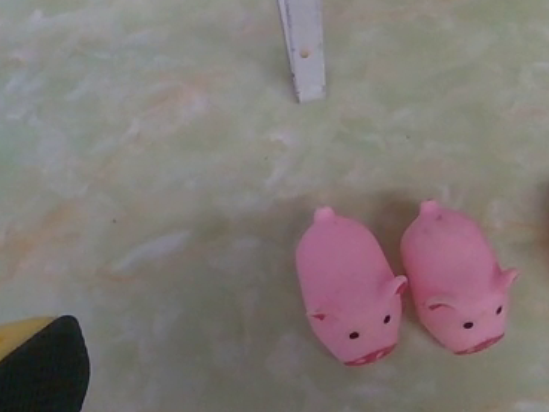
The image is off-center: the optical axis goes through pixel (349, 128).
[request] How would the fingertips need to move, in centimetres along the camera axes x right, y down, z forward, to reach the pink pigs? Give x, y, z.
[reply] 3.2, 1.7, 8.9
